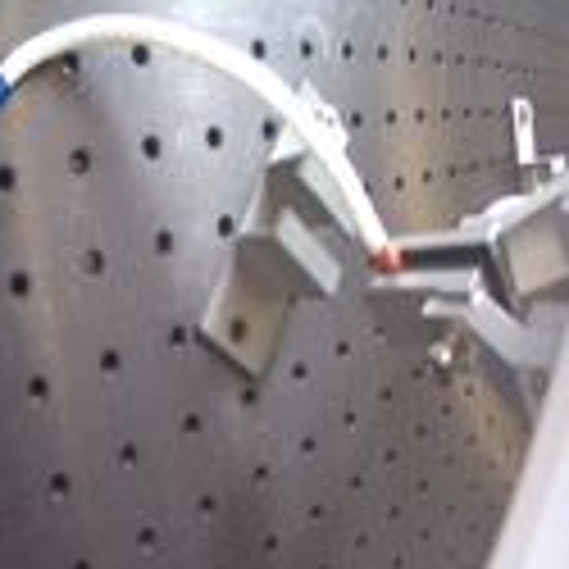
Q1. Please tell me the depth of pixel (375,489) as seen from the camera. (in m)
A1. Estimated at 0.22 metres.

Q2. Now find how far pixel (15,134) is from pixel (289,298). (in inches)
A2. Roughly 4 inches.

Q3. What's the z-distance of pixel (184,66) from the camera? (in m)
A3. Estimated at 0.16 metres.

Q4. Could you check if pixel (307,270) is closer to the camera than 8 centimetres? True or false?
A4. False

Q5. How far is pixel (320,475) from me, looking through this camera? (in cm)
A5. Somewhere near 20 centimetres.

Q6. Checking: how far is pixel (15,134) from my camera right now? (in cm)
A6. I'd estimate 13 centimetres.

